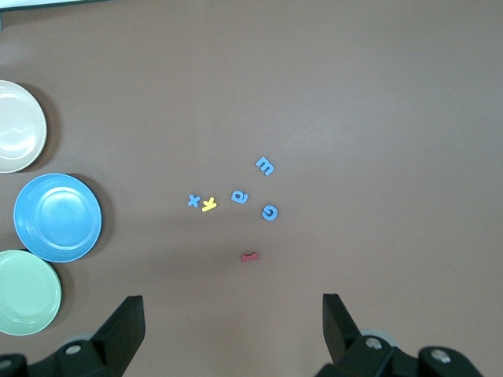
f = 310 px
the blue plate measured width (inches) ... 7.6
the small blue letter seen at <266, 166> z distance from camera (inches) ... 25.7
